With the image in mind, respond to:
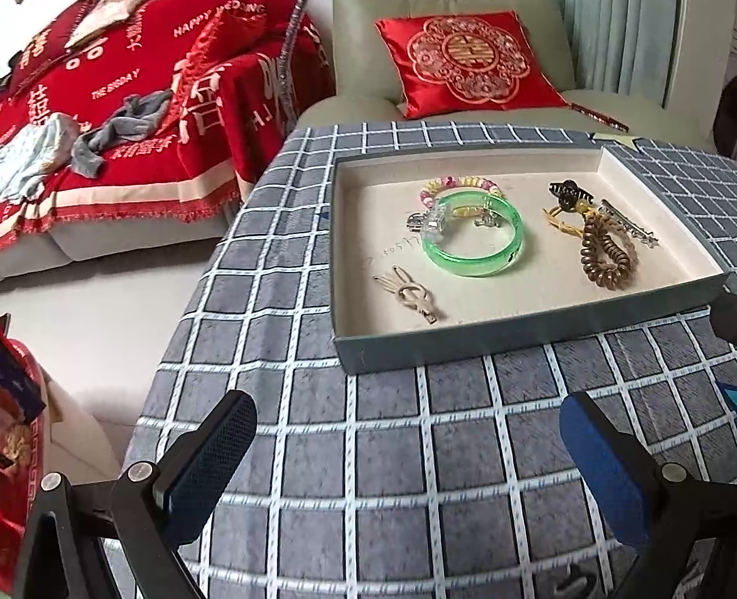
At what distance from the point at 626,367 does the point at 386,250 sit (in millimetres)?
187

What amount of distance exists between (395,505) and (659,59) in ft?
4.09

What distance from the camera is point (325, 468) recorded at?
173 mm

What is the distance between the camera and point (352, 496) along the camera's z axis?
162mm

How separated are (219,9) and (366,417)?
154.6cm

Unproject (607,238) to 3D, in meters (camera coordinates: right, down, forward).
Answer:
(0.185, -0.047, 0.241)

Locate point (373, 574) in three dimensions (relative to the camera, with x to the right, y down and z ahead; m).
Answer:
(-0.002, 0.125, 0.134)

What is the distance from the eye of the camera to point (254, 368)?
0.725 feet

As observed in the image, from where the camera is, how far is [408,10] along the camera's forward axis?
0.84 m

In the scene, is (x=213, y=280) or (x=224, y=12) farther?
(x=224, y=12)

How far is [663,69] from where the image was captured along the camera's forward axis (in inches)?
25.92

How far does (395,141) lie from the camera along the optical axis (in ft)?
1.41

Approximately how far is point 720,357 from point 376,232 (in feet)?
0.94

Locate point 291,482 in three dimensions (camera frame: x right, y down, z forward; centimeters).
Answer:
(-4.1, 9.4, 17.0)

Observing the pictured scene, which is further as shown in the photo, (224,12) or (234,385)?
(224,12)

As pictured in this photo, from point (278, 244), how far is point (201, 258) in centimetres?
103.4

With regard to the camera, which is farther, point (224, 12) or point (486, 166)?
point (224, 12)

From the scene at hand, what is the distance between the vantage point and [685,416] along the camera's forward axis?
0.15 metres

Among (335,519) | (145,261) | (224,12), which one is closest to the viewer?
(335,519)

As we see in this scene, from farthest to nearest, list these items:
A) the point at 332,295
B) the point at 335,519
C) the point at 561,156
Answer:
the point at 561,156 → the point at 332,295 → the point at 335,519

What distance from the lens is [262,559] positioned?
142 mm

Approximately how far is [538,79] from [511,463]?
94.1 cm

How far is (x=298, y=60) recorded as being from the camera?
1.07 m
